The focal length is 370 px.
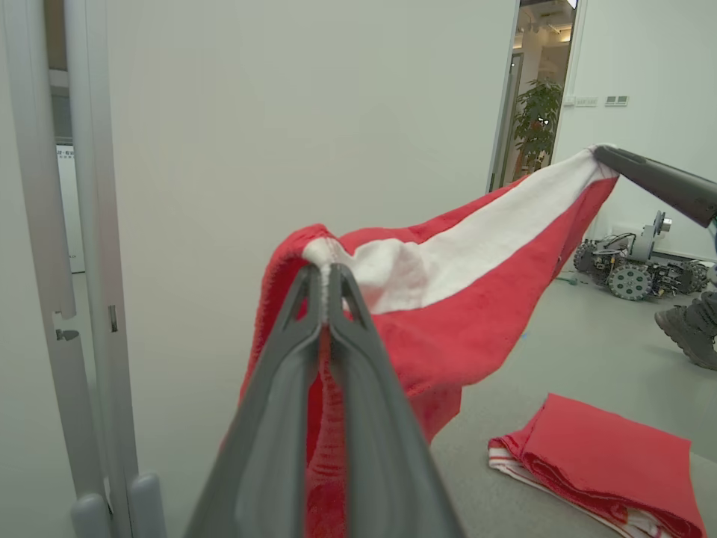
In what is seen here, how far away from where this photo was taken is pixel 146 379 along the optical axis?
465 millimetres

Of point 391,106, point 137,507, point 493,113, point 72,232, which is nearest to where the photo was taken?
point 72,232

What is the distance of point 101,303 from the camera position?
403 mm

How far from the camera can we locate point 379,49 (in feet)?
2.022

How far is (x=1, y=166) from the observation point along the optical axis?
30.1 cm

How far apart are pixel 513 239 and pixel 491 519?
0.906 feet

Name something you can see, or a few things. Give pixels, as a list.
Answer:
- red garment (468, 313)

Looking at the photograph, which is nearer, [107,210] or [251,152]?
[107,210]

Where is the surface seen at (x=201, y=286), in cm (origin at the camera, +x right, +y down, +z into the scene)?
(-21.9, 2.5, 48.7)

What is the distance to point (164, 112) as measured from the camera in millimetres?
395

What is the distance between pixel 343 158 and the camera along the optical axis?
2.037 ft

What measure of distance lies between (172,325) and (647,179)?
51.8 centimetres

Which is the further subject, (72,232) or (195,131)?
(195,131)

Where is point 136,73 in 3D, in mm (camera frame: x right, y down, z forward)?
(-244, -217, 362)

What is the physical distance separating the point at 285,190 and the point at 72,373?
0.375m

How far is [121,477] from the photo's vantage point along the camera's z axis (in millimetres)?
482

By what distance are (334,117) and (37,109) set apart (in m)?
0.400

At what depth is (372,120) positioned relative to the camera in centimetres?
64.8
